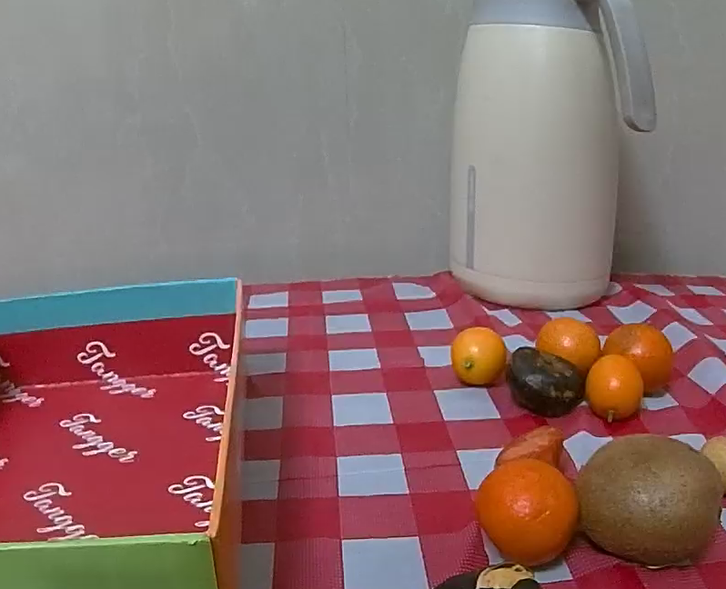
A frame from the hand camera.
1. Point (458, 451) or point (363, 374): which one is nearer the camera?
point (458, 451)
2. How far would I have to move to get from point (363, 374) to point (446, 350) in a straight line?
I'd say 6 centimeters.
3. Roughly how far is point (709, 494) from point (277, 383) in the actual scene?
Best guess: 24 centimeters.
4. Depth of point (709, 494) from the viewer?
About 22 centimeters from the camera.
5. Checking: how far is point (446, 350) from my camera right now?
Maybe 43 centimeters.
